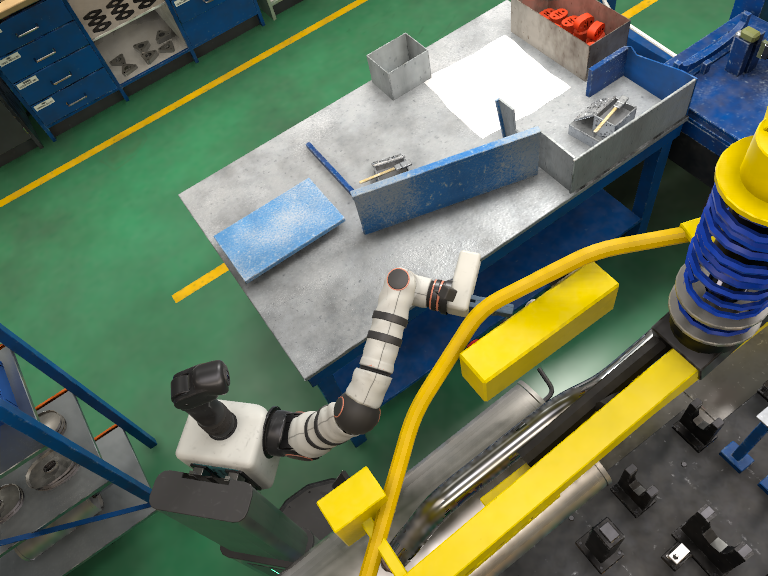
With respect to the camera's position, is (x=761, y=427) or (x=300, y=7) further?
(x=300, y=7)

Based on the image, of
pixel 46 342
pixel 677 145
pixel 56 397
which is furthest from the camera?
pixel 46 342

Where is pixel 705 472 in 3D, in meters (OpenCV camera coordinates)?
(0.869, 0.499, 1.766)

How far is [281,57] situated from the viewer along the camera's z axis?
424.1 centimetres

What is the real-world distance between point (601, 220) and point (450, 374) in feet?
3.15

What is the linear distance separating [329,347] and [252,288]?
0.39 meters

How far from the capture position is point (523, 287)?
111.8 cm

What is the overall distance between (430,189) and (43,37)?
8.998 ft

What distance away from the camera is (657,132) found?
237.8 cm

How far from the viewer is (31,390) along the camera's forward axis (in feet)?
10.41

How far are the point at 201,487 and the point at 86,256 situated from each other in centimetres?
260.8

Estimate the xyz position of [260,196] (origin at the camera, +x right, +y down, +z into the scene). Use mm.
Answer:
(-481, -356, 2546)

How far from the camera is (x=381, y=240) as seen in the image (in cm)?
233.8

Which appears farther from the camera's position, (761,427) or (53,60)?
(53,60)

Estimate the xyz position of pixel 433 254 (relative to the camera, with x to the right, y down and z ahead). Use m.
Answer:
(0.172, -0.116, 2.269)

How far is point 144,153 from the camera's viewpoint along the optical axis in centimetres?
395.9

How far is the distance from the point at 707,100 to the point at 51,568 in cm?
299.2

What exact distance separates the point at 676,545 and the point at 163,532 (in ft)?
6.54

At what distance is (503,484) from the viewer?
1080 millimetres

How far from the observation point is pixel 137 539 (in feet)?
8.85

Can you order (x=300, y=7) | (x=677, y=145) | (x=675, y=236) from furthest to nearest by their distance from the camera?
(x=300, y=7) > (x=677, y=145) > (x=675, y=236)

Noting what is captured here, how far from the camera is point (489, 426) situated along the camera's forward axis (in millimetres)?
1308

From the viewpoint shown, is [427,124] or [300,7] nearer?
[427,124]
